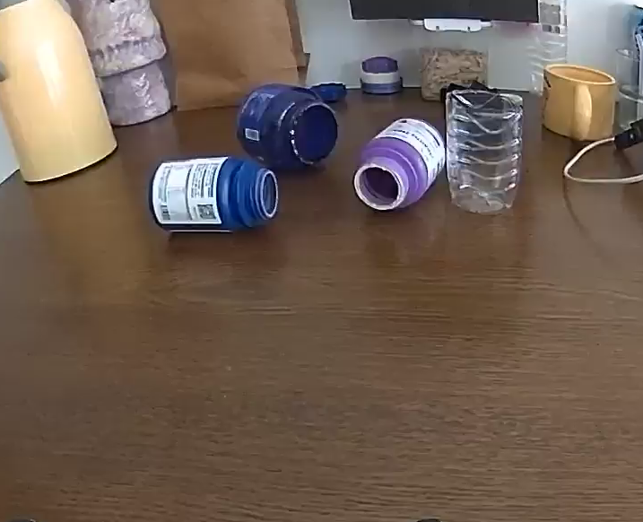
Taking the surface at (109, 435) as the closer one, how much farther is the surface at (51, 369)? My estimate is 55 millimeters.
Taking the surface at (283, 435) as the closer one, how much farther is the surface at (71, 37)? My estimate is 352 millimeters.
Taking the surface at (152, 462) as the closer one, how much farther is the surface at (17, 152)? My estimate is 392 millimeters.
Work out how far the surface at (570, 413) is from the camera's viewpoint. About 270 millimeters from the camera.
